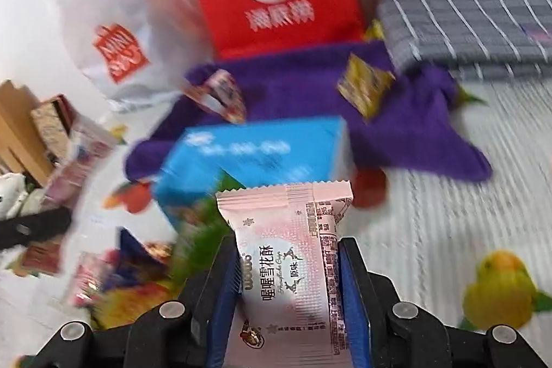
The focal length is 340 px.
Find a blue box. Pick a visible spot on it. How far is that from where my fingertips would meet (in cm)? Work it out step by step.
Where the fingertips would meet: pixel (291, 253), depth ≈ 12.9 cm
Blue box: pixel (304, 150), depth ≈ 24.8 cm
Forward = object depth - fingertip depth = 24.8 - 12.9 = 11.9 cm
Right of the fingertips ≈ 1.0 cm
Down from the fingertips ≈ -4.4 cm
Straight-line distance = sqrt(forward^2 + right^2 + down^2) = sqrt(11.9^2 + 1.0^2 + (-4.4)^2) = 12.7 cm
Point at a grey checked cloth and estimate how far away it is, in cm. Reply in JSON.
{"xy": [498, 17], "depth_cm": 37.2}
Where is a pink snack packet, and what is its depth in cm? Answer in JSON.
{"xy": [289, 327], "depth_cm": 10.2}
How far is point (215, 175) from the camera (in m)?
0.254
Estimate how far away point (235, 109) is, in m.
0.415
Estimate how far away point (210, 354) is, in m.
0.070
